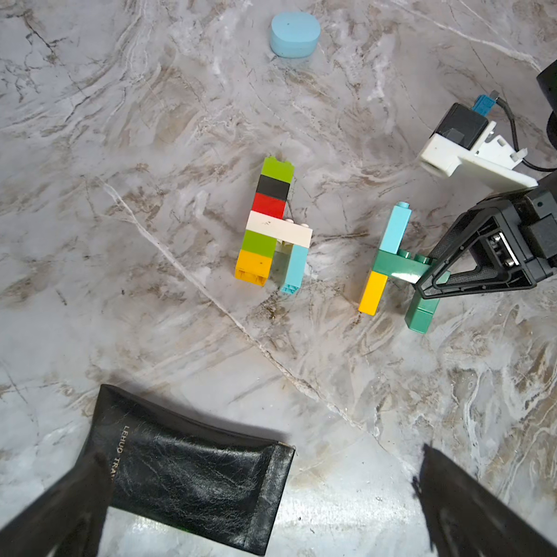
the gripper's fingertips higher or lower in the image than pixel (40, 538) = higher
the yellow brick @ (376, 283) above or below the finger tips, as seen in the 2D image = above
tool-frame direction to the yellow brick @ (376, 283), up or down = down
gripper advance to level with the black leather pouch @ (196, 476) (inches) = 4.3
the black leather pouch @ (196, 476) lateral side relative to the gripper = left
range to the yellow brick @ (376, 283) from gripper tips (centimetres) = 23.8
